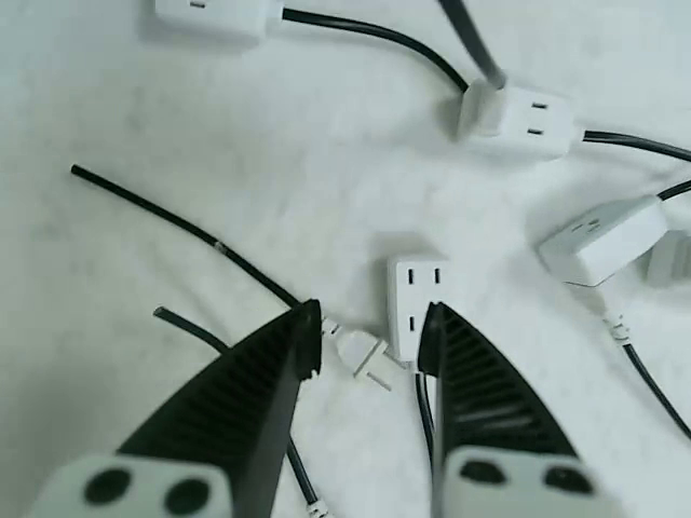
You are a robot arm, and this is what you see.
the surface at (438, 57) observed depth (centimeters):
24.4
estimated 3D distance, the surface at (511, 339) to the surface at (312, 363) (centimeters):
15.7
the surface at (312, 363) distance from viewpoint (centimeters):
12.8
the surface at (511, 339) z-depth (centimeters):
25.4
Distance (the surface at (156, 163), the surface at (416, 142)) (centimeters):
13.1
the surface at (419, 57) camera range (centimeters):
24.9
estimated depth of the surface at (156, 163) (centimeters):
24.3
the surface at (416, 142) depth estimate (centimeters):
25.0
